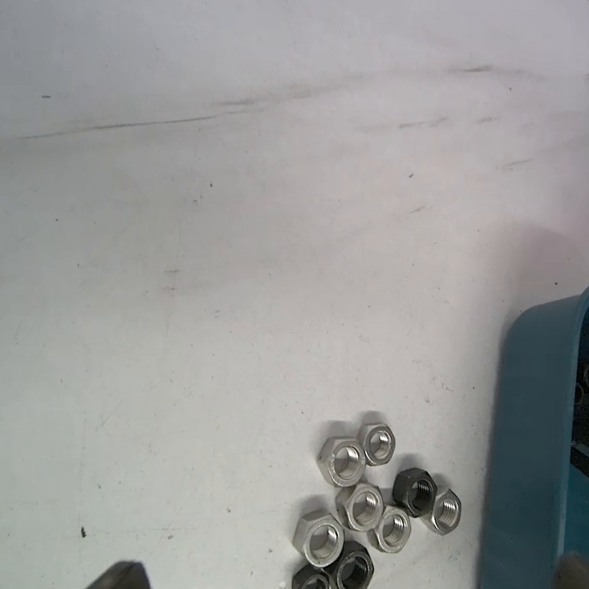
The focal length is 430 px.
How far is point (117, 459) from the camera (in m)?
0.190
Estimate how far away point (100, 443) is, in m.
0.187
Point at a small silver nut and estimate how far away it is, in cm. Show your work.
Position in the image: (319, 539)
Endpoints: (302, 517), (337, 557)
Size in the image = √((337 − 302)² + (557 − 517)²) = 53 px
Real size ≈ 2.8 cm
Distance = focal length × real size / size in the image = 430 × 2.8 / 53 = 22.7 cm
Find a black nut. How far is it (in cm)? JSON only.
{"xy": [412, 486], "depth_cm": 26.3}
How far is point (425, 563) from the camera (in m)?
0.271
